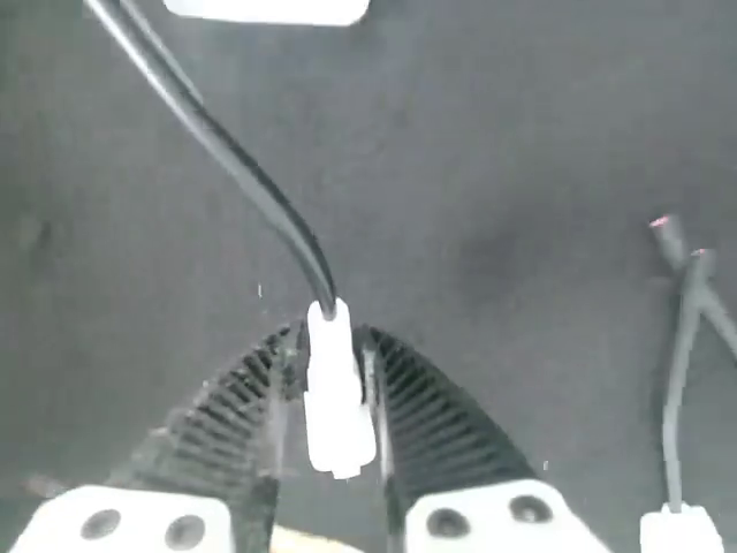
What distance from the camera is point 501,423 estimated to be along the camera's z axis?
214mm

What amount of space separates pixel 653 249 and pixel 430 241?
72 millimetres

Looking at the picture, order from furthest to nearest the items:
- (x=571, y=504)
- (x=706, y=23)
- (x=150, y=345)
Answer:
1. (x=571, y=504)
2. (x=150, y=345)
3. (x=706, y=23)

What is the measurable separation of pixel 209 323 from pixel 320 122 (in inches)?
3.51

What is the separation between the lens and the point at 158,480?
3.24 inches

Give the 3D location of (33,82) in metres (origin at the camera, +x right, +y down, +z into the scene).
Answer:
(-0.095, -0.054, 0.152)

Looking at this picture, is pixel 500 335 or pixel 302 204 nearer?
pixel 302 204

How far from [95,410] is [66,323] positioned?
1.80 inches

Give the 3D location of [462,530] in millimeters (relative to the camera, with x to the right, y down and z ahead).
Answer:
(14, 37, 75)

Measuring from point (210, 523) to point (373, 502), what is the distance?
0.609 ft

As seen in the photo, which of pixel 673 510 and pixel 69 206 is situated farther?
pixel 673 510

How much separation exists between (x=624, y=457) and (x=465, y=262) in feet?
0.389

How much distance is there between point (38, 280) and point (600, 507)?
25.1cm

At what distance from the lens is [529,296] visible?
183 millimetres

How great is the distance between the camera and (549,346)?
0.635 ft

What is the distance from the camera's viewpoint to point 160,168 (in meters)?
0.166

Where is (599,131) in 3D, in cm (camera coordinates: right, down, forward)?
(6.9, -4.0, 15.3)

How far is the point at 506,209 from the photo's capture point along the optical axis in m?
0.166

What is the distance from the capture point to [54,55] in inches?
5.83

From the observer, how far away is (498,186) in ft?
0.533

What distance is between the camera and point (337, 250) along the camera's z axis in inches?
7.01

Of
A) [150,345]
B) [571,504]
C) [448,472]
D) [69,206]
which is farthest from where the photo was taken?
[571,504]
